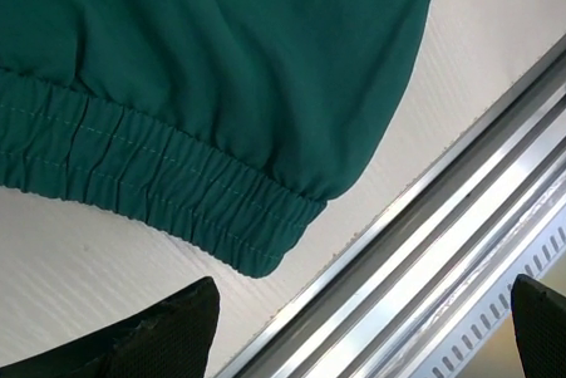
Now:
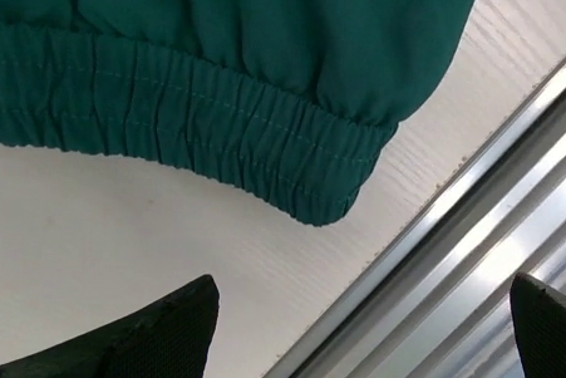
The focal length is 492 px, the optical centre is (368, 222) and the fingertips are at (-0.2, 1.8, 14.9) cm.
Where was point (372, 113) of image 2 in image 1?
[315, 191]
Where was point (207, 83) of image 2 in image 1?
[181, 150]
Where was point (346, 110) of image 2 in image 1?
[297, 186]
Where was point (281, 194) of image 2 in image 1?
[228, 248]
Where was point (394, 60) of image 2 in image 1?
[337, 154]
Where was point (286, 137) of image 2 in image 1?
[241, 202]
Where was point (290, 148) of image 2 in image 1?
[243, 212]
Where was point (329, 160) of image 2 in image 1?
[277, 223]
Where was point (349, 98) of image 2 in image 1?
[302, 177]
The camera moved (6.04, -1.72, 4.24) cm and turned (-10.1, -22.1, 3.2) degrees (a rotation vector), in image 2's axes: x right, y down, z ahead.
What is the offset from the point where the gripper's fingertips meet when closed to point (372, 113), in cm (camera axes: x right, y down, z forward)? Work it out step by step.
Same point in image 1: (315, 191)
Lens distortion: small
Corrected for the turn = (315, 191) rotated by (10.1, 22.1, -3.2) degrees = (506, 96)
Disparity in x = 506 − 372 = 134 px
Pixels from centre = 506 − 368 = 138 px
Depth = (focal length × move right − pixels from centre × move ahead) ÷ disparity = (492 × 6.04 − 138 × 4.24) ÷ 134 = (2971.68 − 585.12) ÷ 134 = 2386.56 ÷ 134 = 17.8 cm
Right of the camera = (x − centre x) × depth ÷ focal length = (372 − 368) × 17.8 ÷ 492 = 0.1 cm
Down from the camera = (y − centre y) × depth ÷ focal length = (113 − 222) × 17.8 ÷ 492 = -3.9 cm
Offset = (right, down, depth) − fingertips = (0.1, -3.9, 17.8) − (-0.2, 1.8, 14.9) = (0.3, -5.7, 2.9) cm
Would closing now pinch that exact spot? no
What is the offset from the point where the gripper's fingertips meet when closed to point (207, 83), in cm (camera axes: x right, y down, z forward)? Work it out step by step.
Same point in image 1: (181, 150)
Lens distortion: small
Corrected for the turn = (181, 150) rotated by (10.1, 22.1, -3.2) degrees = (370, 71)
Disparity in x = 370 − 207 = 163 px
Pixels from centre = 370 − 368 = 2 px
Depth = (focal length × move right − pixels from centre × move ahead) ÷ disparity = (492 × 6.04 − 2 × 4.24) ÷ 163 = (2971.68 − 8.48) ÷ 163 = 2963.2 ÷ 163 = 18.2 cm
Right of the camera = (x − centre x) × depth ÷ focal length = (207 − 368) × 18.2 ÷ 492 = -6.0 cm
Down from the camera = (y − centre y) × depth ÷ focal length = (83 − 222) × 18.2 ÷ 492 = -5.1 cm
Offset = (right, down, depth) − fingertips = (-6.0, -5.1, 18.2) − (-0.2, 1.8, 14.9) = (-5.8, -6.9, 3.3) cm
Would closing now pinch that exact spot? no
